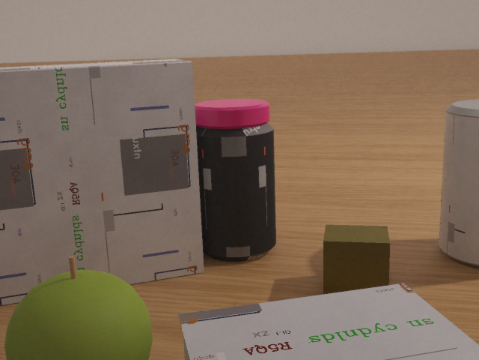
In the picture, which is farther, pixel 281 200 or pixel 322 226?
pixel 281 200

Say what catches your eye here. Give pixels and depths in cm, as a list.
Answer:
- jar (236, 178): 40.2 cm

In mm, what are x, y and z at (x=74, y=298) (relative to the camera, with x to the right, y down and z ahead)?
(-70, 50, 242)

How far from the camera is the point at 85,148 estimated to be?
1.184 feet

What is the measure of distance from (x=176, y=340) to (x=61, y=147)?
0.138 metres

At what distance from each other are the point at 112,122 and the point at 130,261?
95mm

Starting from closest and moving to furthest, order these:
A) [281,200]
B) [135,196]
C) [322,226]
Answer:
1. [135,196]
2. [322,226]
3. [281,200]

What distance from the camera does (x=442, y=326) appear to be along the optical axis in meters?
0.257

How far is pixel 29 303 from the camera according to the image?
0.805ft

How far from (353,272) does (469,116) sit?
12.9 centimetres

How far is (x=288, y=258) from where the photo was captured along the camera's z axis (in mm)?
427

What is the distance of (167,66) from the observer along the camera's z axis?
36.5 cm

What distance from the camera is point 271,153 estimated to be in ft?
1.366

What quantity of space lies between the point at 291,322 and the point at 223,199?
0.154 meters

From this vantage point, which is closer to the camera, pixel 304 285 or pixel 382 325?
pixel 382 325

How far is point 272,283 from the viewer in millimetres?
384

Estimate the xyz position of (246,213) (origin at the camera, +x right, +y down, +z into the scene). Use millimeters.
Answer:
(5, 24, 410)

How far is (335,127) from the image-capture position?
1008mm
